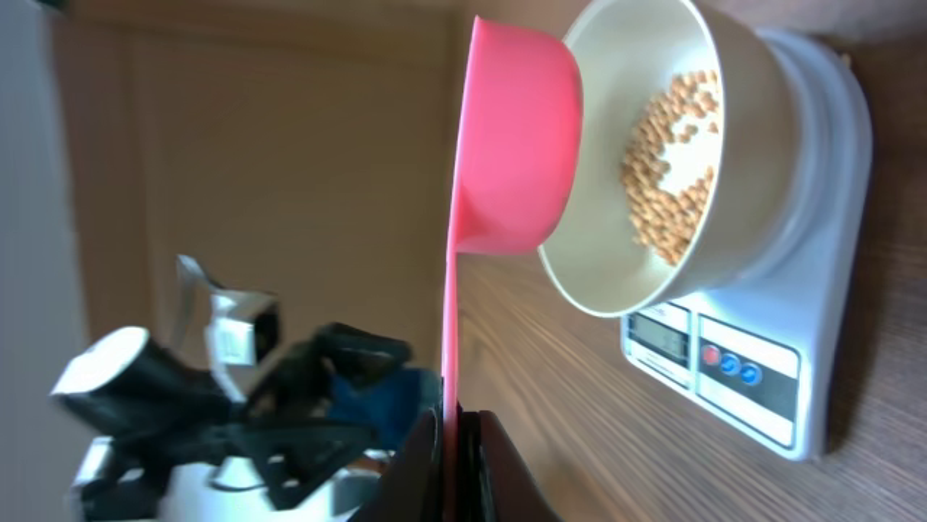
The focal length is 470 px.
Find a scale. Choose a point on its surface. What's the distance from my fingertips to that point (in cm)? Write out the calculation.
Where the fingertips would meet: pixel (457, 433), depth ~ 9.5 cm
Scale: pixel (735, 342), depth ~ 26.1 cm
Forward = object depth - fingertip depth = 26.1 - 9.5 = 16.6 cm
Right of the fingertips ~ 15.5 cm
Down from the fingertips ~ 1.1 cm
Straight-line distance = sqrt(forward**2 + right**2 + down**2) = sqrt(16.6**2 + 15.5**2 + 1.1**2) = 22.7 cm
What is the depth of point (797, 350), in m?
0.23
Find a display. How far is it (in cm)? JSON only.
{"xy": [648, 331], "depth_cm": 33.6}
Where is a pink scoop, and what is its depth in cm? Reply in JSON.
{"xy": [523, 87], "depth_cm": 11.3}
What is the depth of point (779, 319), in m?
0.23
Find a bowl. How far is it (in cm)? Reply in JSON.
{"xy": [639, 42], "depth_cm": 26.3}
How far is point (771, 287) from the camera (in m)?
0.24
